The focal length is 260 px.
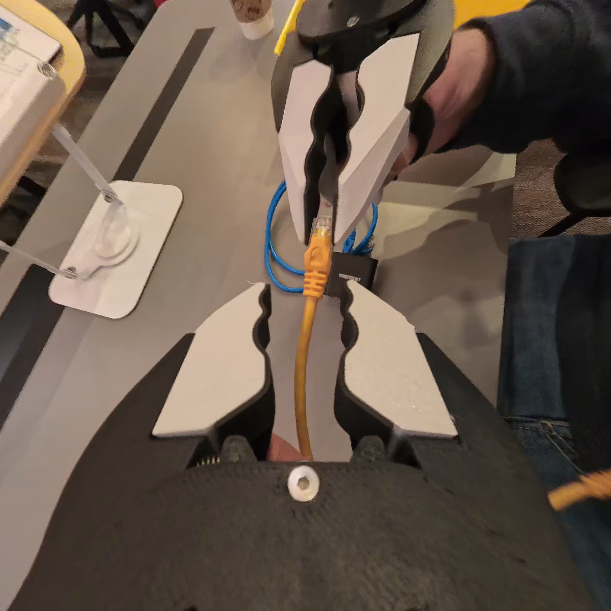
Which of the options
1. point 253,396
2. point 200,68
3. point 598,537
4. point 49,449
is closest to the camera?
point 253,396

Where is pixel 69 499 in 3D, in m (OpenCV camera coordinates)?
(-0.046, 0.038, 0.050)

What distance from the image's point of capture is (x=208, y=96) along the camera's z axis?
0.473 metres

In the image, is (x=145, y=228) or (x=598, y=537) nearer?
(x=598, y=537)

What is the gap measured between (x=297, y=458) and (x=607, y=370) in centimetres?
29.1

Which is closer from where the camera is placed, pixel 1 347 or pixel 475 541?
pixel 475 541

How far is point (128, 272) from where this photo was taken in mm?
381

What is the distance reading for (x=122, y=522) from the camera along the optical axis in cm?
4.4

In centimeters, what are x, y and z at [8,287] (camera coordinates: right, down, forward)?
(-49.3, -3.0, 42.6)

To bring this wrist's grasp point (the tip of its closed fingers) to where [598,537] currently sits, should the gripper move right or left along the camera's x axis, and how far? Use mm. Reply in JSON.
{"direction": "right", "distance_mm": 235}

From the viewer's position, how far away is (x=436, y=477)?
0.053 m

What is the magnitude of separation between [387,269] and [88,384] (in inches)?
16.38

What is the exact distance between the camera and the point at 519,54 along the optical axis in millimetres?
169

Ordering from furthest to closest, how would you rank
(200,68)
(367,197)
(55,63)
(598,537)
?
(200,68), (55,63), (598,537), (367,197)

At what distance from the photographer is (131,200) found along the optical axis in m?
0.425

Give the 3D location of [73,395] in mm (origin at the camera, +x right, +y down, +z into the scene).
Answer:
(-310, 119, 342)

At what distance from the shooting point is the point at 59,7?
94.35 inches

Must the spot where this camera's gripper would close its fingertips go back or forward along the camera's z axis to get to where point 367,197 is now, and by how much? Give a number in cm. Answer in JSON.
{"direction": "back", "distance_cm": 2.7}

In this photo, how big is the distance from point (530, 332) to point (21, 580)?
62.2 cm

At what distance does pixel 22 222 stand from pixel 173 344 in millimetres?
2037

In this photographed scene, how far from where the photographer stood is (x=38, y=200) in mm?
1566

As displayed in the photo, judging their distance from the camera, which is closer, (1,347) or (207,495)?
(207,495)

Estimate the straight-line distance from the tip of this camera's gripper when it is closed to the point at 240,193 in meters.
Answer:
0.310

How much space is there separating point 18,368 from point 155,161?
0.383 meters

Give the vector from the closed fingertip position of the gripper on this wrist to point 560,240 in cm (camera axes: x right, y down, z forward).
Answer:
(29.9, -6.6, 15.8)

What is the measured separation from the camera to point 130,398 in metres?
0.069

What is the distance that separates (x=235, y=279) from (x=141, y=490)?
0.309m
